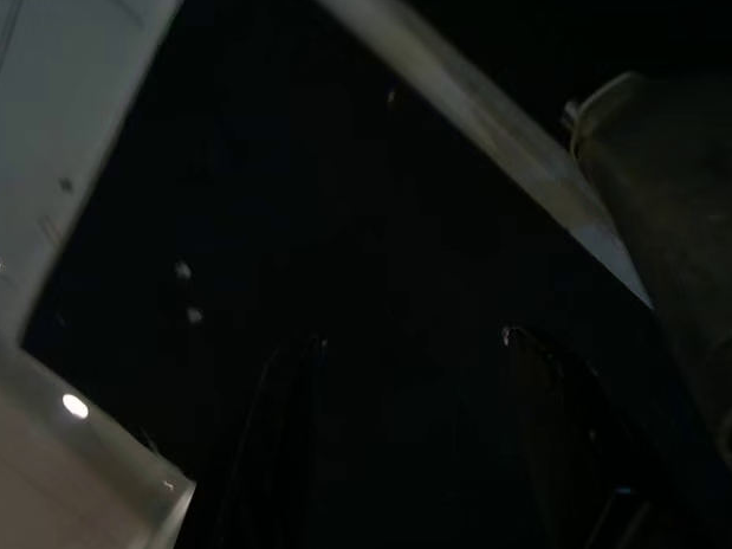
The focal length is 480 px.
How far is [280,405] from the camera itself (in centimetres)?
7.7

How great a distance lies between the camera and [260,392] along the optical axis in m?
0.08

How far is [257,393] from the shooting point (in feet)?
0.26

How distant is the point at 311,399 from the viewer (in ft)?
0.29

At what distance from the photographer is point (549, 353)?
3.49 inches

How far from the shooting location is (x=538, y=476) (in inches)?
3.53
